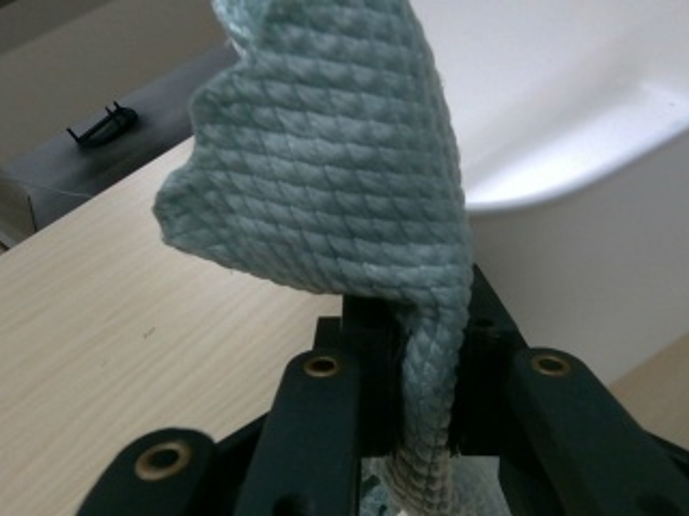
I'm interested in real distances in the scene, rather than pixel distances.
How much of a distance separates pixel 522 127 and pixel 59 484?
35.0 centimetres

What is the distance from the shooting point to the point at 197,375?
0.891 ft

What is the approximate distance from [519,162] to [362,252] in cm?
26.0

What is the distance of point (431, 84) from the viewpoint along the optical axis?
0.223ft

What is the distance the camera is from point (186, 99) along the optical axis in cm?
208.3

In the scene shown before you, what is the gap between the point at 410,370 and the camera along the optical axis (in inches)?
3.18

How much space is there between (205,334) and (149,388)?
0.140ft

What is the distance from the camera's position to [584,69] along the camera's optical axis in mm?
307

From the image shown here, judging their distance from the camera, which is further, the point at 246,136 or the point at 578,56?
the point at 578,56

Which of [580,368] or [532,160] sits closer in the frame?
[580,368]

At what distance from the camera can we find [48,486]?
0.253m

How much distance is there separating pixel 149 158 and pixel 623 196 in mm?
1932

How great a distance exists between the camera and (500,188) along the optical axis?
29.4 centimetres

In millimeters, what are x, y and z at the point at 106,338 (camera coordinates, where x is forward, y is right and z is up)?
(313, -155, -53)

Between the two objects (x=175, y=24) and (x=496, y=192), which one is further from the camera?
(x=175, y=24)

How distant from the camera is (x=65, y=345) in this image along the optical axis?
32.0 cm

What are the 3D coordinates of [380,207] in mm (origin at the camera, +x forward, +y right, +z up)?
(73, 6, 8)

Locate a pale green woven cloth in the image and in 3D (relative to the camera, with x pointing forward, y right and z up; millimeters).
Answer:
(345, 162), at (70, 0, 14)
